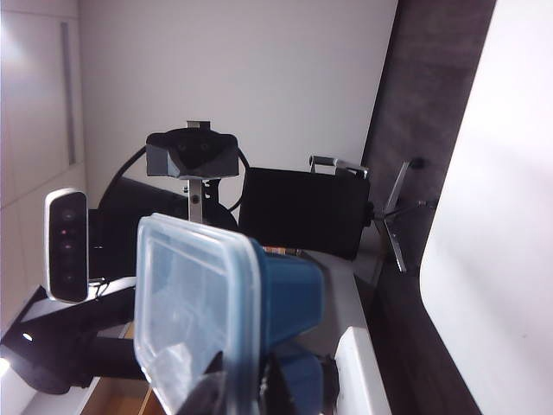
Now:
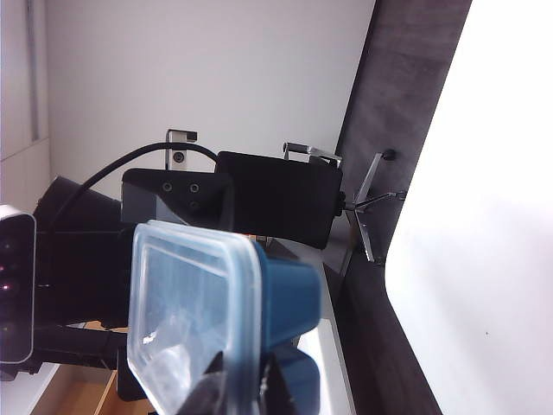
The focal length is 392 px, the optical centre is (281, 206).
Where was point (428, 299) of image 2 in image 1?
[464, 303]
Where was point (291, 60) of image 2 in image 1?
[314, 75]
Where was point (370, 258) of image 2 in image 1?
[402, 268]
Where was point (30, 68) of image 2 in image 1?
[67, 96]
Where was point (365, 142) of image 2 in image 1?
[392, 151]
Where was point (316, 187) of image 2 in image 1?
[344, 198]
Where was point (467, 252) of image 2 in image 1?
[502, 256]
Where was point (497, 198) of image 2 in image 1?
[528, 202]
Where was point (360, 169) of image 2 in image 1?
[388, 178]
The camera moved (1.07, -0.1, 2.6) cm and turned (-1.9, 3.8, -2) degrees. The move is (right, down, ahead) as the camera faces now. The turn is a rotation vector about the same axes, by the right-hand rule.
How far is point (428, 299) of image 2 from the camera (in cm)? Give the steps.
Match in image 1: (464, 303)
Lens distortion: small
Without the rotation = (464, 303) rotated by (1.9, -3.8, 2) degrees = (429, 292)
Parallax in y = 292 - 299 = -7 px, too small to triangulate
Estimated depth ≈ 38.5 cm
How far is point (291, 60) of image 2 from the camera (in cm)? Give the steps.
Match in image 1: (314, 75)
Lens distortion: small
Without the rotation = (314, 75) rotated by (1.9, -3.8, 2) degrees = (293, 62)
Parallax in x = 293 - 291 = 2 px, too small to triangulate
Estimated depth ≈ 327.8 cm
